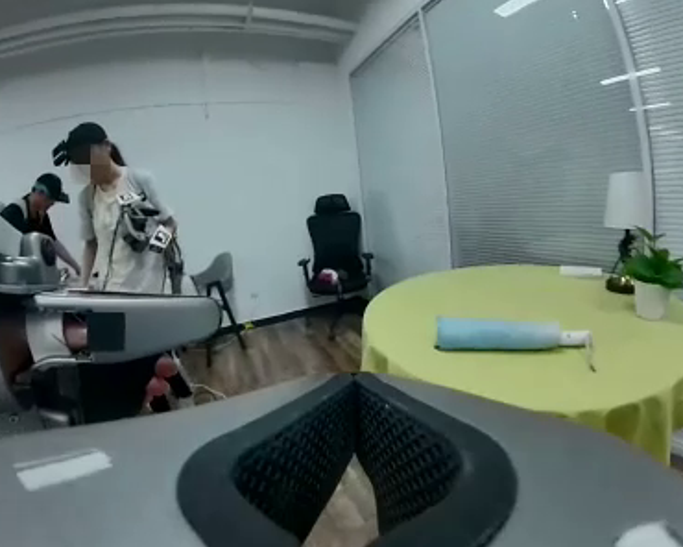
Looking at this photo, what's the depth of the point at (200,97)? No need to be exact.

2.1 meters from the camera.

Can you tell how much farther the camera is from the point at (209,56) than from the point at (447,291)? No need to be exact.

My estimate is 1.0 meters.

Would you say the point at (508,91) or the point at (274,217) is farther from the camera?

The point at (274,217) is more distant.

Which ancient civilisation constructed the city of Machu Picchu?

The Inca civilisation

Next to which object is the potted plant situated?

The potted plant is next to the table lamp.

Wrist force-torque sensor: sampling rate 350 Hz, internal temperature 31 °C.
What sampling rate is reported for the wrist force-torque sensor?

350 Hz

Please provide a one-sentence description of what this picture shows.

The picture shows an indoor room viewed from above a dark gripper, with two people wearing caps on the left, an office chair by the far wall, and a cloth-covered round table on the right.

Tell which is farther away: the point at (423,154) or the umbrella at (504,339).

The point at (423,154) is the farther one.

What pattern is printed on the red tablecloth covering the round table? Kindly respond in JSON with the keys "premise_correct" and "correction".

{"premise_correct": false, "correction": "The tablecloth is yellow-green rather than red, and it appears plain."}

